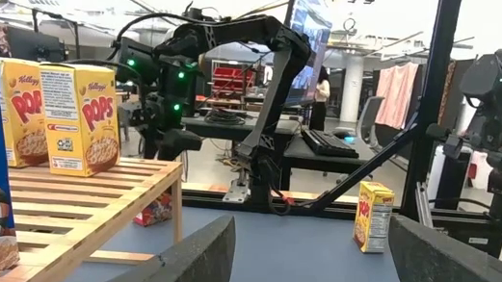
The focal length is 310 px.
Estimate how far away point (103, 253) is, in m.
0.497
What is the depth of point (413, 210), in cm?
71.8
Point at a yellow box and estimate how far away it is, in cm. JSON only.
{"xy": [375, 203], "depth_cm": 56.2}
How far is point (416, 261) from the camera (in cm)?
8.7
